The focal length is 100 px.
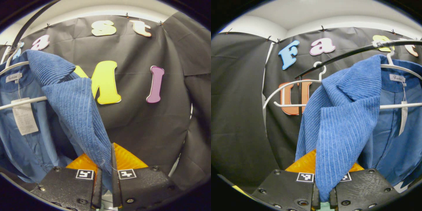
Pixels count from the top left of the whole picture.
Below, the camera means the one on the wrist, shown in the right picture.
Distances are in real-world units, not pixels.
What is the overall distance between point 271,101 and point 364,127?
0.846 metres

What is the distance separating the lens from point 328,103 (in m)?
0.140

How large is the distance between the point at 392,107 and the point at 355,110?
0.326ft

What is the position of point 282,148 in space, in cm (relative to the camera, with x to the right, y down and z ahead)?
(-33.2, 45.5, 75.9)

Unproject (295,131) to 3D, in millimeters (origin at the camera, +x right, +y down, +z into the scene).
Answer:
(-172, 231, 695)

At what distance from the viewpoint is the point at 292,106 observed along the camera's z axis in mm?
264

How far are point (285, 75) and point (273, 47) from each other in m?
0.567

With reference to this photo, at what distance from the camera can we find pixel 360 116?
8.9 centimetres

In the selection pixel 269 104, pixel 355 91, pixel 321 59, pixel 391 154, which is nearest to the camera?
pixel 355 91

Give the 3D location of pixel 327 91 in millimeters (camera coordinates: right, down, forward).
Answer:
(16, -24, 132)

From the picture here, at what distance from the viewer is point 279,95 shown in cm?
75.7

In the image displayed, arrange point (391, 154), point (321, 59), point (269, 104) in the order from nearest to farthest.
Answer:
point (391, 154)
point (321, 59)
point (269, 104)

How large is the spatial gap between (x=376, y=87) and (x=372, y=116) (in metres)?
0.038

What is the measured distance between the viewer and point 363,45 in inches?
20.08

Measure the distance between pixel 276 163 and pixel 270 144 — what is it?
0.762 ft

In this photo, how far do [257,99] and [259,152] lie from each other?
0.529 meters

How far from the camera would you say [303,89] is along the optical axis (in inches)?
26.21

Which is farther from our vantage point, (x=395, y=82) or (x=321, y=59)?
(x=321, y=59)

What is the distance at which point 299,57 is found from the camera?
0.709 meters

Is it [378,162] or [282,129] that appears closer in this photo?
[378,162]

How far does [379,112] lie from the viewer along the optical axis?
14.4 centimetres

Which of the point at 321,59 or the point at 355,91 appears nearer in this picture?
the point at 355,91

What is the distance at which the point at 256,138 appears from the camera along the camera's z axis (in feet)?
2.073
